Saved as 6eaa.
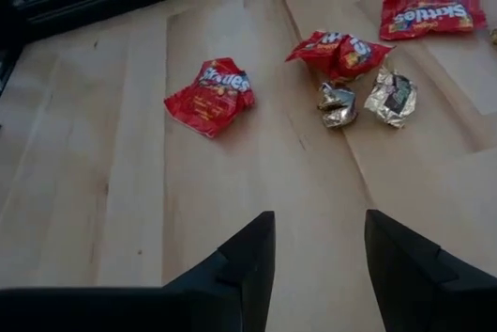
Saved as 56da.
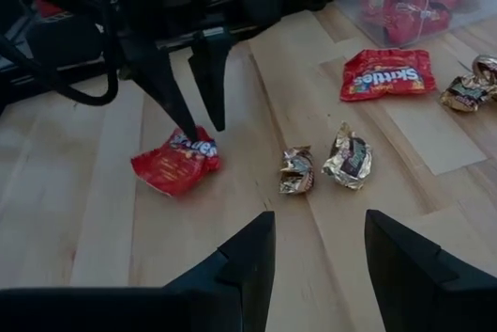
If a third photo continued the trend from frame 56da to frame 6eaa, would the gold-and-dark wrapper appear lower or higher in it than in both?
higher

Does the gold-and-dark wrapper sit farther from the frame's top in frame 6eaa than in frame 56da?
no

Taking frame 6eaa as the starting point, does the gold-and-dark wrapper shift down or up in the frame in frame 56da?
down

